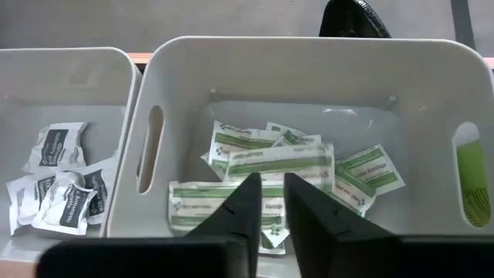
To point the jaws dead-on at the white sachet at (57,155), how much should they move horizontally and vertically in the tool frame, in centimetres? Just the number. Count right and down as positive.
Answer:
-19.1, 3.9
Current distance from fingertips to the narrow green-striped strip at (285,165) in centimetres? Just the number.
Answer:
8.0
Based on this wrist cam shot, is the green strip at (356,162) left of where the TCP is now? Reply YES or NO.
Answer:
NO
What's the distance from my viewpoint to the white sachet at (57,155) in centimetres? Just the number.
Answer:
22.9
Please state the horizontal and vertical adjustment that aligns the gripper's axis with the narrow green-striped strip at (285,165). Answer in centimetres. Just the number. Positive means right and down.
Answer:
1.5, 2.9
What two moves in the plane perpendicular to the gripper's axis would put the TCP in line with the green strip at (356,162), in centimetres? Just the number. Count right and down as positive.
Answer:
7.0, 2.9
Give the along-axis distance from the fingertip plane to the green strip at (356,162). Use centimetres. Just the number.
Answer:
7.8
